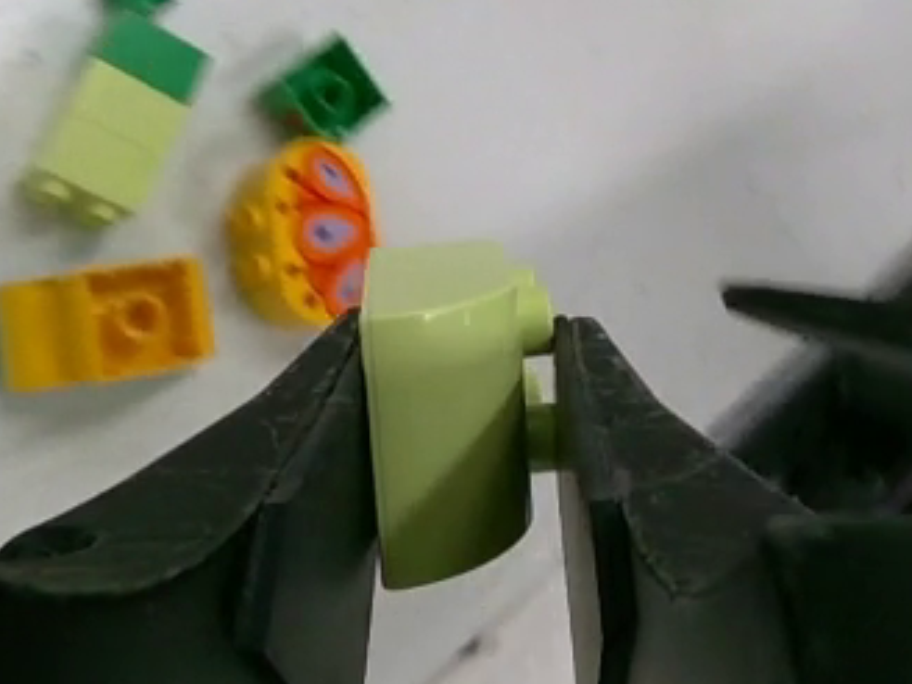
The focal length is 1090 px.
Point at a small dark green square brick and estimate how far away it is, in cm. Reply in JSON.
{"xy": [148, 51], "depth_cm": 33.6}
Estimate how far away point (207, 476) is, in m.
0.09
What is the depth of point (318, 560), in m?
0.09
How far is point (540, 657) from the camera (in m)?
0.43
